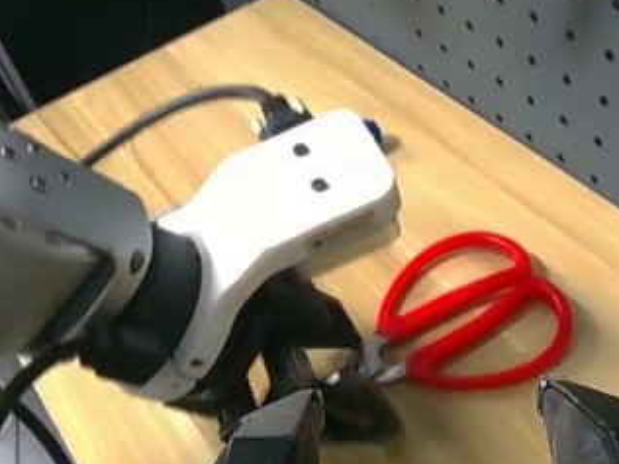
(1) How far away does the scissors at column 512, row 288 sit from the point where this was shot in inches?
Solution: 15 inches
(2) Measure the width of the scissors at column 512, row 288 from the image. I need it in inches.
Solution: 4 inches
